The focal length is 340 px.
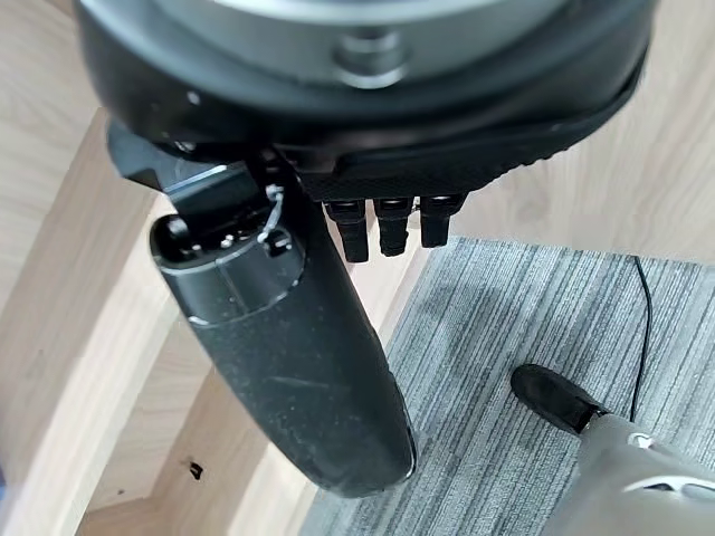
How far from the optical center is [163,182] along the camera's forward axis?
6.7 centimetres

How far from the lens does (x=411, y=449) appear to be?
0.104m

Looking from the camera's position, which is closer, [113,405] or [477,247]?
[113,405]

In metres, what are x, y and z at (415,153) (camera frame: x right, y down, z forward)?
(0.011, -0.023, 0.062)

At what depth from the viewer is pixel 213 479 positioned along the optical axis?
25.88 inches

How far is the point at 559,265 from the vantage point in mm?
587

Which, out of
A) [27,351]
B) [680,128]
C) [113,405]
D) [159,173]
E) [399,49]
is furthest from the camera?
[27,351]

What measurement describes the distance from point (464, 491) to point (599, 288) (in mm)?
411

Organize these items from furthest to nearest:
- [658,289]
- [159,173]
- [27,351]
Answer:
[658,289]
[27,351]
[159,173]

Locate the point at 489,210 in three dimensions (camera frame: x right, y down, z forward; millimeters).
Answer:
(187, -95, 470)

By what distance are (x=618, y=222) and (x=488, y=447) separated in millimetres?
406

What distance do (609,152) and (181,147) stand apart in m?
0.318

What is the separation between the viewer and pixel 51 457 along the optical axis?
315 millimetres

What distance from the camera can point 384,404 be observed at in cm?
9.3

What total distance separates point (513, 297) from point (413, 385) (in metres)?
0.247

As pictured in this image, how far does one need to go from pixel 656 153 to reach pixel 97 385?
19.82 inches

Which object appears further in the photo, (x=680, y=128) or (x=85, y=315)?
(x=85, y=315)

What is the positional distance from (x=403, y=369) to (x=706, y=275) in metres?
0.492

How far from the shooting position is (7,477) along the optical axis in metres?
0.344

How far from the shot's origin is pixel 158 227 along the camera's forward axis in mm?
72

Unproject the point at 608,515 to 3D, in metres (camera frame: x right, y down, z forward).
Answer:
(0.151, 0.142, 0.198)

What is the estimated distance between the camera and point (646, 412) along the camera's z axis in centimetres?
48.9
